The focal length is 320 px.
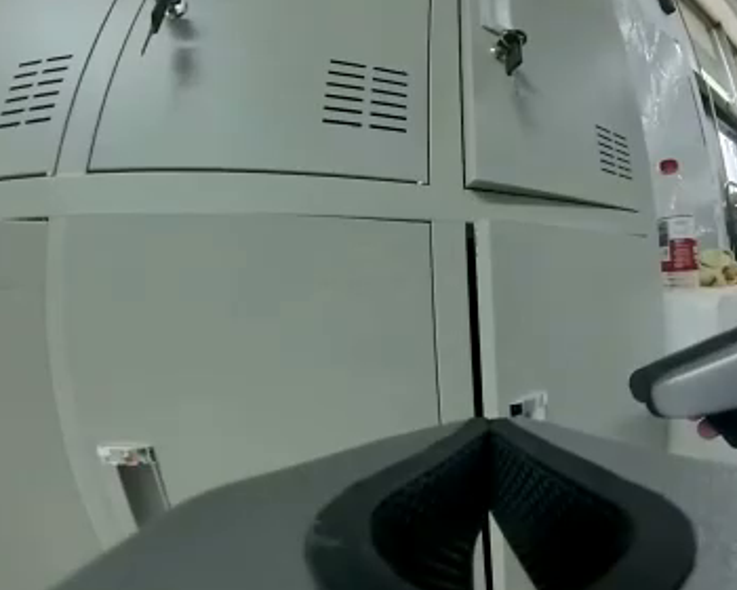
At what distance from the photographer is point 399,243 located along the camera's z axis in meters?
0.239

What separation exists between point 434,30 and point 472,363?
1.018ft

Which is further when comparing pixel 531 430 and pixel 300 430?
pixel 300 430

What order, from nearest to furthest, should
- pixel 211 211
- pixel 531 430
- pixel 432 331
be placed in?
pixel 531 430, pixel 211 211, pixel 432 331

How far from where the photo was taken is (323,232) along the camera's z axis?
230 millimetres

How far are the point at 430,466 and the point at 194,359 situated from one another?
187mm

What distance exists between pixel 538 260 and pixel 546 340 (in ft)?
0.248

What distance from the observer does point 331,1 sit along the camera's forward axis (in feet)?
0.748

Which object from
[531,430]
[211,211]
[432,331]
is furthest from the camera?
[432,331]

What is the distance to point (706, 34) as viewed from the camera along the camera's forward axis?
1528 millimetres

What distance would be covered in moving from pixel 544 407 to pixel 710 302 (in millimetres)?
281

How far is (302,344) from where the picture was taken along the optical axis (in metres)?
0.226

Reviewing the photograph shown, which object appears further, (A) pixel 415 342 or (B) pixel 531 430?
(A) pixel 415 342

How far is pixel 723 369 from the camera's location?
9.1 centimetres

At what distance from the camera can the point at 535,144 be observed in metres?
0.250

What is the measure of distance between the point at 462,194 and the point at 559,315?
14.5 centimetres

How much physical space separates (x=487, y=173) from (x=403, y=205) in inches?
3.08

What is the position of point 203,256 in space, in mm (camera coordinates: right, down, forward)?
(-110, -24, 215)

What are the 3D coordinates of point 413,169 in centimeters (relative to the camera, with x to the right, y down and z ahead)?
(3.2, -10.0, 24.2)

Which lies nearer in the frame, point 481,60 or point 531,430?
point 531,430

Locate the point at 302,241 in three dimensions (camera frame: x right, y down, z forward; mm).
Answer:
(-46, -36, 227)

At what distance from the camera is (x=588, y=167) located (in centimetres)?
26.5

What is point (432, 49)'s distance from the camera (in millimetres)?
242
